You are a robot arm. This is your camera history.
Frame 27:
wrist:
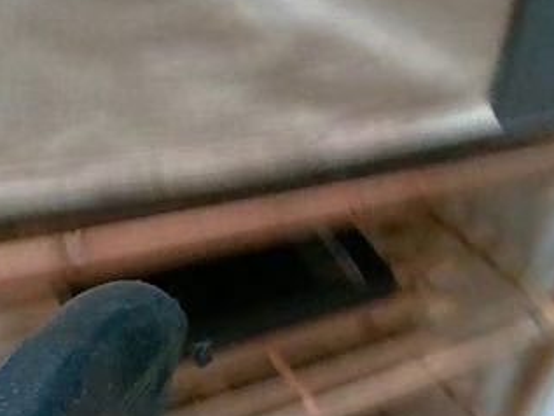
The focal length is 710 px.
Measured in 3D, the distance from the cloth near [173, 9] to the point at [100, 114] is 2.3 inches.
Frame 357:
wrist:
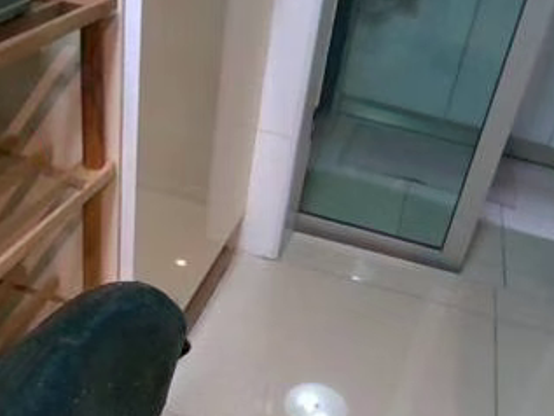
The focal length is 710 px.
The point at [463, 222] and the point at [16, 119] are 35.6 inches apart.
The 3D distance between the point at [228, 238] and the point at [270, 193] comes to 4.5 inches.
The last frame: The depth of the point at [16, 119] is 31.4 inches.
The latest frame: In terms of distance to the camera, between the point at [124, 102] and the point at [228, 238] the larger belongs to the point at [228, 238].
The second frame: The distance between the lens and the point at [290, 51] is 47.1 inches.
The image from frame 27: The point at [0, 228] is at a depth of 13.7 inches.
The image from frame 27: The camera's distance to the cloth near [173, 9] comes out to 12.8 inches.
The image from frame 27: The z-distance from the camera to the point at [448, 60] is 16.1 inches.
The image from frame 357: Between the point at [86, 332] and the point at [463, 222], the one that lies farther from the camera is the point at [463, 222].
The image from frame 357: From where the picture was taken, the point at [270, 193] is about 51.9 inches away.
